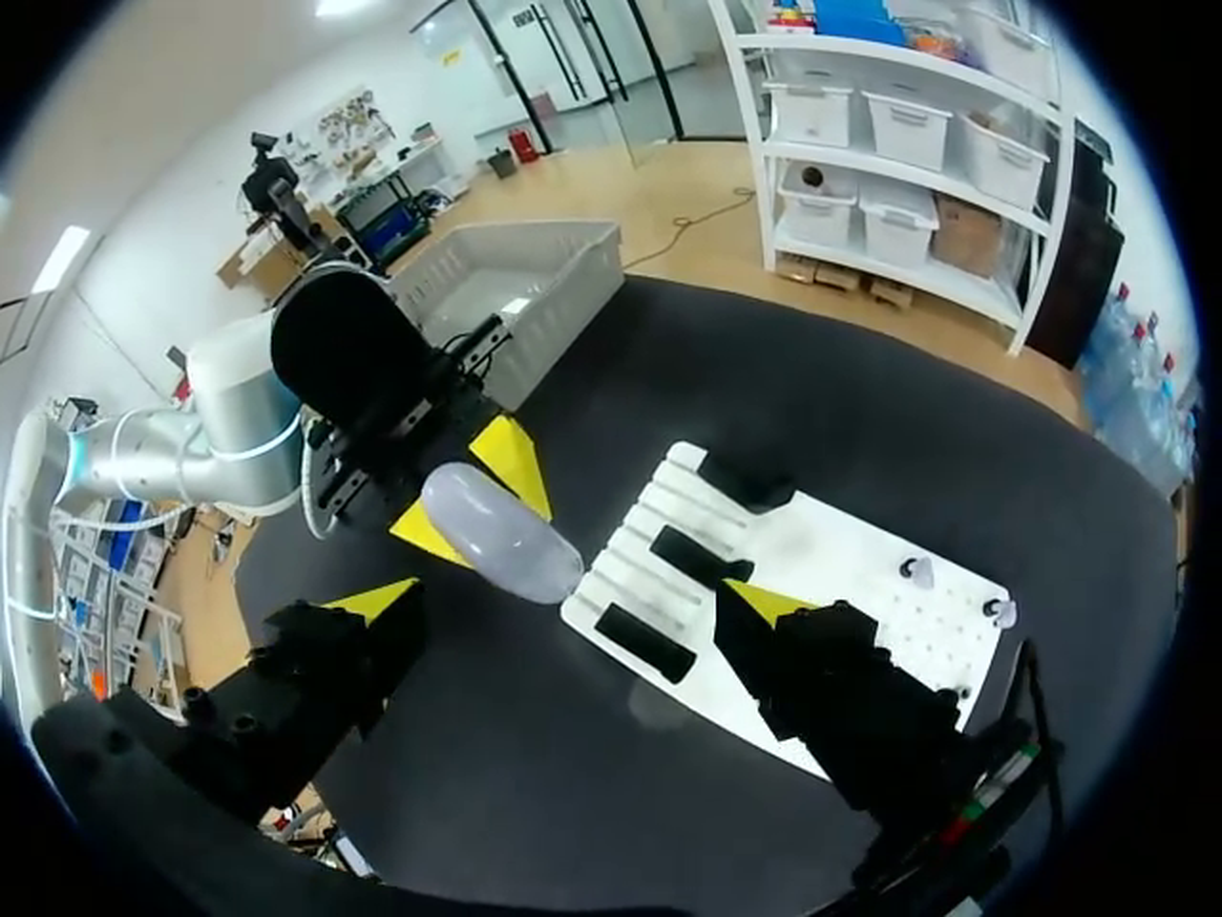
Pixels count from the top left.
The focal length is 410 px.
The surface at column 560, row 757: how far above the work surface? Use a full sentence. The surface at column 560, row 757 is 0.000 m above the work surface.
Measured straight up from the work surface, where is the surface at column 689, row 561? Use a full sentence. The surface at column 689, row 561 is 0.029 m above the work surface.
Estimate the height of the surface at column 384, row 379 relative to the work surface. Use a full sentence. Measured up from the work surface, the surface at column 384, row 379 is at 0.173 m.
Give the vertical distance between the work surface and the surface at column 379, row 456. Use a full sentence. The surface at column 379, row 456 is 0.155 m above the work surface.
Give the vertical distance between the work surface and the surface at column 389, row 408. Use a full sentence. The surface at column 389, row 408 is 0.165 m above the work surface.
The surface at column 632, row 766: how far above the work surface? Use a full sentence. Relative to the work surface, the height of the surface at column 632, row 766 is 0.000 m.
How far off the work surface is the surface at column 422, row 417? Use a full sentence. The surface at column 422, row 417 is 0.152 m above the work surface.
